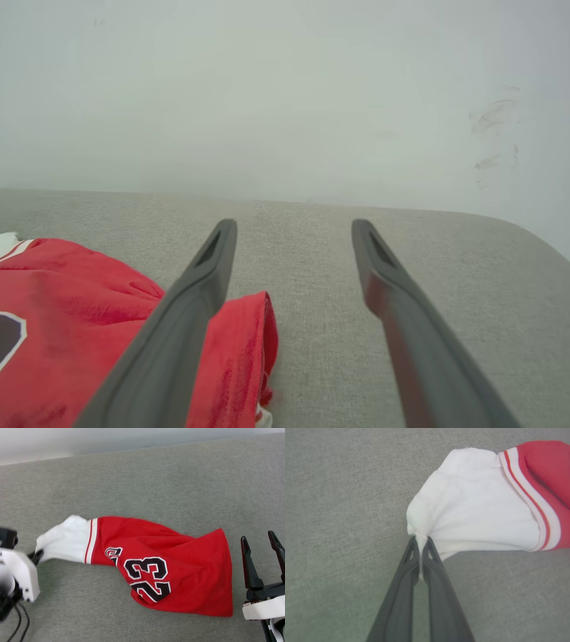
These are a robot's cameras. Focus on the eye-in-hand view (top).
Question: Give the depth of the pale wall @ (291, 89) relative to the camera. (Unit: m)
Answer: About 0.537 m.

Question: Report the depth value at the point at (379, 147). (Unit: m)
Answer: About 0.574 m.

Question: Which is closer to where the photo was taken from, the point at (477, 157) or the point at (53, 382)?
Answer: The point at (53, 382).

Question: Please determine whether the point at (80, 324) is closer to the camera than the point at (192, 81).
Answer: Yes.

